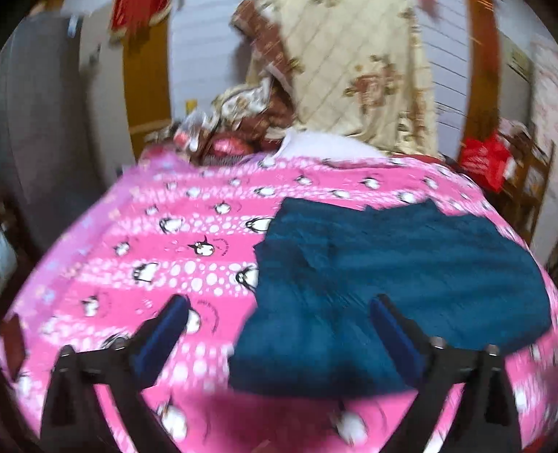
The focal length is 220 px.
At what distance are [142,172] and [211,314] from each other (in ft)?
2.281

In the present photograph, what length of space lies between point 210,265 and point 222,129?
753 mm

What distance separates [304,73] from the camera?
0.833 metres

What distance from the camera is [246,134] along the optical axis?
2.942ft

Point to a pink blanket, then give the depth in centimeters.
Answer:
(193, 279), 31.4 centimeters

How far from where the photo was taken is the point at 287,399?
0.163m

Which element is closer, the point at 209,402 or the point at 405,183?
the point at 209,402

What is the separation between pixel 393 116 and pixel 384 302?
1124 mm

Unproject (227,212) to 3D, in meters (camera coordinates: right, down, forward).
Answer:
(-0.112, -0.031, 0.482)

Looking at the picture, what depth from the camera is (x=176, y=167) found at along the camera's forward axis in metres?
0.789

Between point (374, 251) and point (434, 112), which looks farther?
point (434, 112)

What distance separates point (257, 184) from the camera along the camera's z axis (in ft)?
2.000

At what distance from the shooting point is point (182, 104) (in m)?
1.060

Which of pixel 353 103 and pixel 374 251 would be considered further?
pixel 353 103

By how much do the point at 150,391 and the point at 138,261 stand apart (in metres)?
0.239

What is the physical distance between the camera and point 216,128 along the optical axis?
899mm

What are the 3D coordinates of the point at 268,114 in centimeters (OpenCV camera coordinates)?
(-4.9, -50.8, 91.8)

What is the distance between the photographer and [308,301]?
0.227 meters
